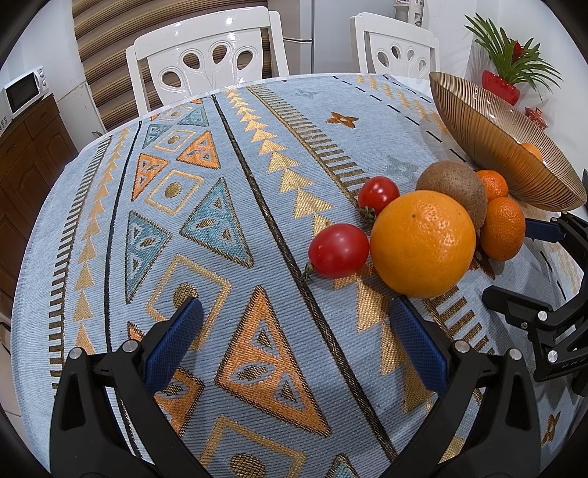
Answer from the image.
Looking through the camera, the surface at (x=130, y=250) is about 13.6cm away.
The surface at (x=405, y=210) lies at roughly 9.5cm from the camera.
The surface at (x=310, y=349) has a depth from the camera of 10.2cm.
